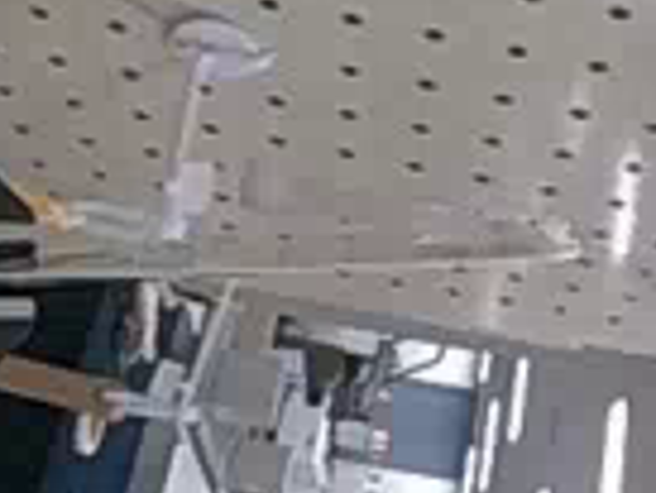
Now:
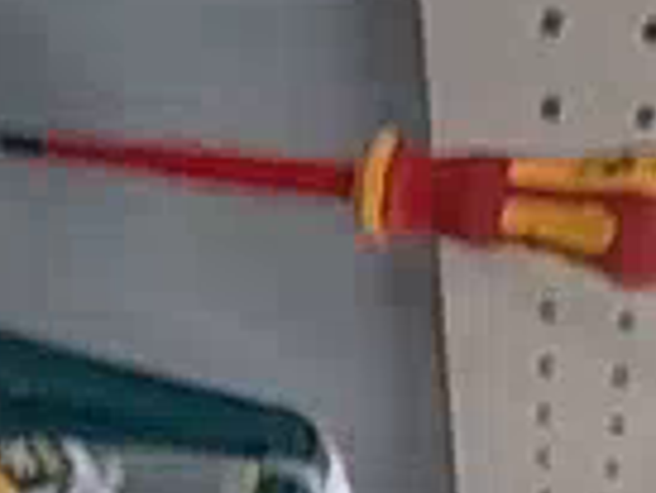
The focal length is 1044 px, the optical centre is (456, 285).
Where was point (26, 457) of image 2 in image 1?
out of view
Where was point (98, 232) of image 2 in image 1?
out of view
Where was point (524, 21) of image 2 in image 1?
out of view
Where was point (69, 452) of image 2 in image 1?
out of view
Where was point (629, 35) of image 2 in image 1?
out of view
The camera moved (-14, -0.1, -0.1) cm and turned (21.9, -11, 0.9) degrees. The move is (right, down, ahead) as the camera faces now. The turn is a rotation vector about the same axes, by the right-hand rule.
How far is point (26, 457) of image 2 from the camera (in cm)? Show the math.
In image 1: out of view, so can't triangulate
Depth by eye ≈ 30.9 cm
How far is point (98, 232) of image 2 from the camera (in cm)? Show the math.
In image 1: out of view, so can't triangulate
Depth by eye ≈ 45.9 cm
